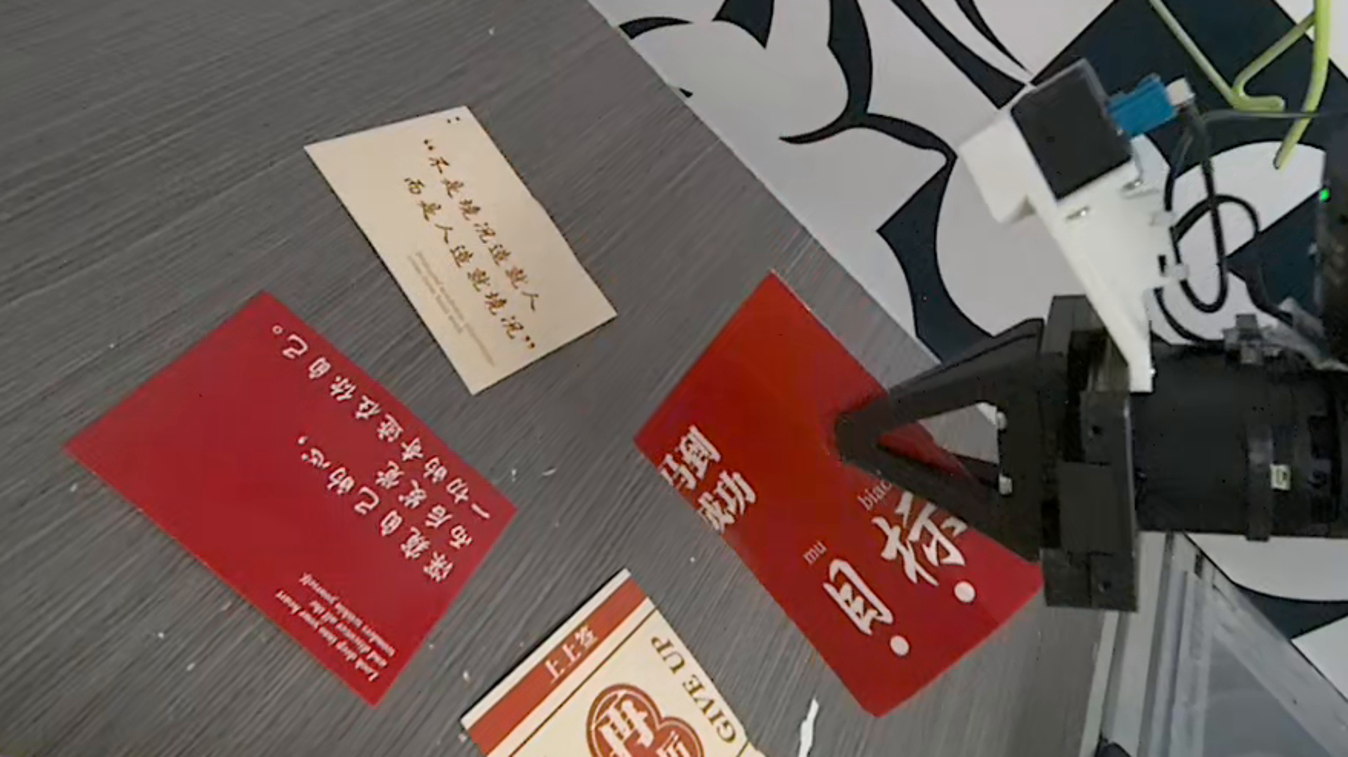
Estimate the red postcard at [267, 452]'s real width, not how big it looks in the image. Give it in cm. No need to be exact.

about 10 centimetres

Check the length of the red postcard at [267, 452]. Give it in cm. No need to be exact.

about 14 centimetres

